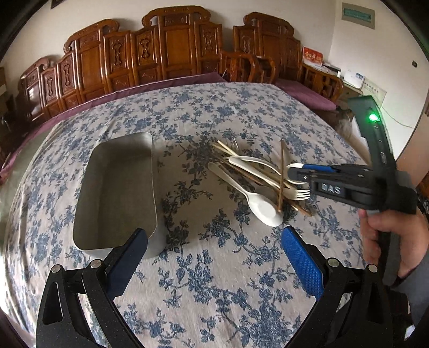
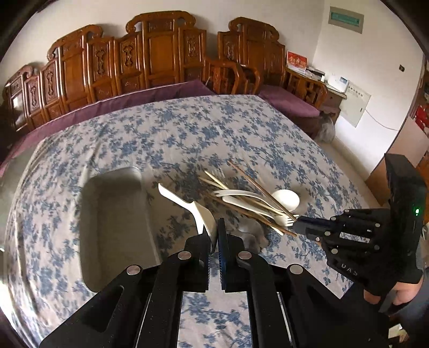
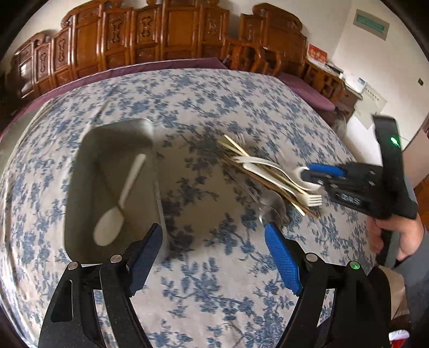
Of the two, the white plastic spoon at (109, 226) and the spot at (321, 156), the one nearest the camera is the white plastic spoon at (109, 226).
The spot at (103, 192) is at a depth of 20.8 centimetres.
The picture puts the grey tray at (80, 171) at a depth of 17.8 centimetres.
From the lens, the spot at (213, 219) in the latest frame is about 21.7 centimetres away.
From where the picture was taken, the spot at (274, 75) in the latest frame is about 70.9 centimetres away.
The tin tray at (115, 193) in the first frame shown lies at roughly 25.0 centimetres from the camera.
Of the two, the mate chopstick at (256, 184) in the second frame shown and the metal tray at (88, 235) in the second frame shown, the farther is the mate chopstick.
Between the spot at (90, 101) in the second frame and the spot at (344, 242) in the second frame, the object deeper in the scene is the spot at (90, 101) in the second frame.
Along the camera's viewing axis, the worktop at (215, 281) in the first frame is 17.5 centimetres out.
